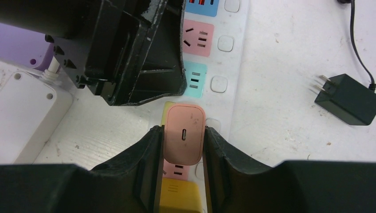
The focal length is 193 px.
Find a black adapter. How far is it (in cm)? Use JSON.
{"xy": [347, 100], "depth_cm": 19.6}
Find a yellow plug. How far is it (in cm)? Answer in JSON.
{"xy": [179, 197], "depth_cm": 15.1}
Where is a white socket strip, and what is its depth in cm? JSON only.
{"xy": [237, 26], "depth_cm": 19.3}
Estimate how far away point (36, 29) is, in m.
0.089
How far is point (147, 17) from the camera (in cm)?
9.8
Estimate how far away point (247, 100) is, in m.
0.219
